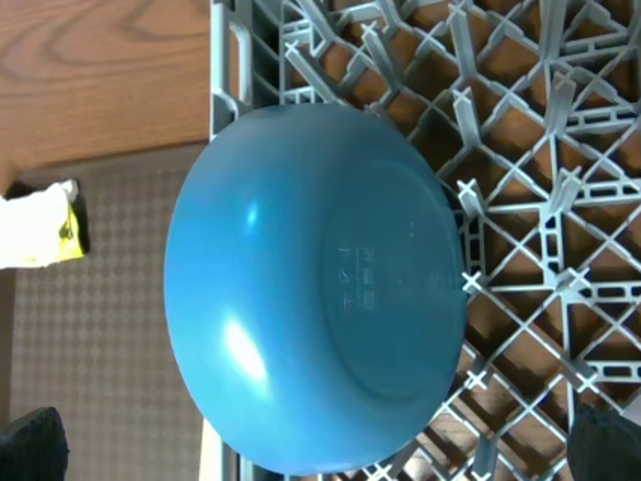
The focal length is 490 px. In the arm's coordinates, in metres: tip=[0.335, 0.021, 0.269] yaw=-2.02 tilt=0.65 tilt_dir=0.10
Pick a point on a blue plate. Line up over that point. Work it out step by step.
Blue plate: at (317, 299)
Where the gripper would land: (447, 370)
Offset right in the image ~ -0.038 m
Offset up in the image ~ 0.034 m
Image right, in the arm's axes = (cos(yaw), sin(yaw)) = (cos(-2.02), sin(-2.02)) = (-0.434, -0.901)
Image up, in the arm's axes = (-sin(yaw), cos(yaw)) = (0.901, -0.434)
Move = offset right * image right + offset up * image up = -0.038 * (-0.434, -0.901) + 0.034 * (0.901, -0.434) = (0.047, 0.019) m
Target = tip + move = (0.335, 0.021) + (0.047, 0.019) = (0.382, 0.040) m
Length of the move = sqrt(0.047**2 + 0.019**2) = 0.051 m
Lined up before moving (within 0.02 m)? 0.051 >= 0.02, so no
